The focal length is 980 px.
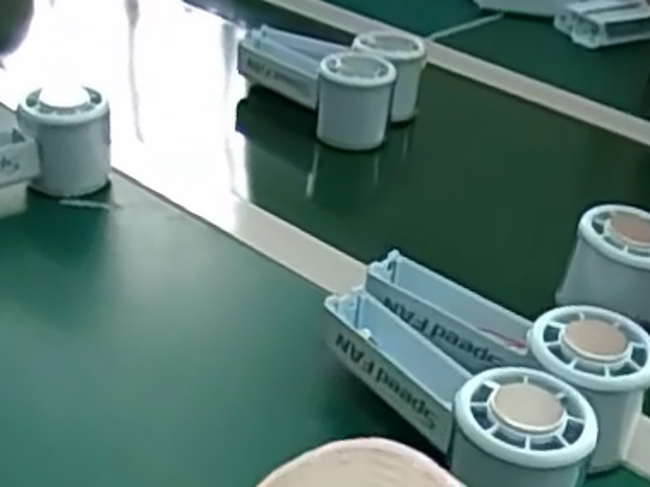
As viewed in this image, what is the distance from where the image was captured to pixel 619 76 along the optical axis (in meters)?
0.952

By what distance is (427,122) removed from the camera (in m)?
0.975

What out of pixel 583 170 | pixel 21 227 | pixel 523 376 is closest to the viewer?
pixel 523 376

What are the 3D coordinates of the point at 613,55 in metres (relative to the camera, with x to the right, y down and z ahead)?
(0.289, -0.188, 0.986)

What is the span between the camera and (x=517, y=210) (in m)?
0.979

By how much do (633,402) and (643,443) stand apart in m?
0.053

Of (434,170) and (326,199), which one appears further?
(434,170)

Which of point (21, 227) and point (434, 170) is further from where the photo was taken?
point (434, 170)

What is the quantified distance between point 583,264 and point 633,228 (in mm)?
38

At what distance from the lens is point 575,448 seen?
0.388 metres

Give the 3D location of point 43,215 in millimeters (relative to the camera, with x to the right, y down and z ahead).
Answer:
(-182, -18, 634)

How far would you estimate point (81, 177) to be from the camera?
63.4 centimetres

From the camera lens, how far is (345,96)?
0.719m

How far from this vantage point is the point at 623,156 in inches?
32.47

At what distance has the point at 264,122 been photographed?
79.9cm

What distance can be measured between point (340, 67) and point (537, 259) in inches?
15.20

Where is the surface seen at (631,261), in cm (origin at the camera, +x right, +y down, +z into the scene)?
(16.4, 1.0, 52.8)

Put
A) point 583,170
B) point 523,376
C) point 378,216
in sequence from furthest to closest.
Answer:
point 583,170 > point 378,216 > point 523,376

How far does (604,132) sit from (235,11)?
0.434 m

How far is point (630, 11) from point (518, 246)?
27.3 centimetres

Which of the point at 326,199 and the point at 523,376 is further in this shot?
the point at 326,199

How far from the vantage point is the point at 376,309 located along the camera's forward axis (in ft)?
1.624

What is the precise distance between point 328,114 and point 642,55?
0.408 meters
